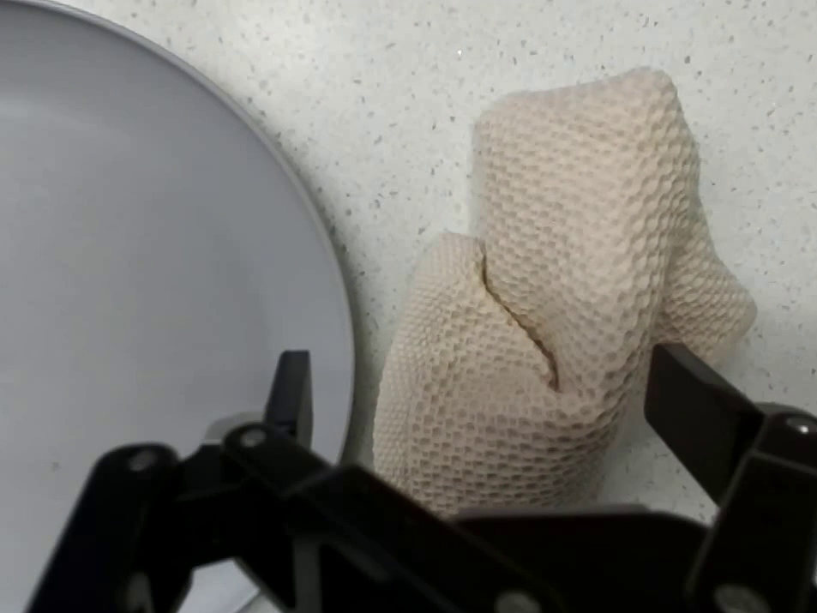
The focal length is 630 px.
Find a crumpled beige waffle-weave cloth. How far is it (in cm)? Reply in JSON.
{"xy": [572, 257], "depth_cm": 20.6}
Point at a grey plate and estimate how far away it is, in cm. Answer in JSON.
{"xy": [65, 257], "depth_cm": 23.9}
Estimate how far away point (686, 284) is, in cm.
23.0
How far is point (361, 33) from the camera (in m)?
0.25
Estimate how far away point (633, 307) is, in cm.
19.7
